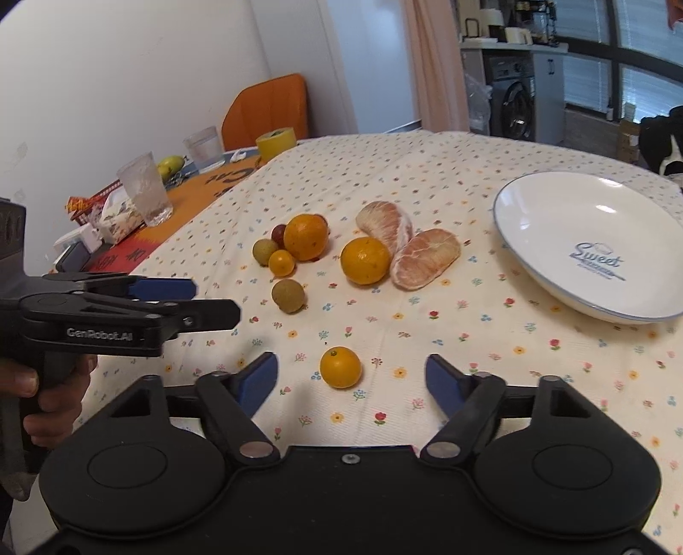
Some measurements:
[INFO] true distance the spot at pixel 329,150 to the spot at pixel 232,113: 36.8 in
[INFO] the spot at pixel 554,276 or the spot at pixel 365,402 farther away: the spot at pixel 554,276
[INFO] more remote of the spot at pixel 383,419 and the spot at pixel 210,340: the spot at pixel 210,340
[INFO] nearest pick (the spot at pixel 232,113, the spot at pixel 156,259): the spot at pixel 156,259
[INFO] dist the spot at pixel 210,340 to the spot at pixel 383,419: 6.2 in
[INFO] range to the spot at pixel 329,150: 21.7 in
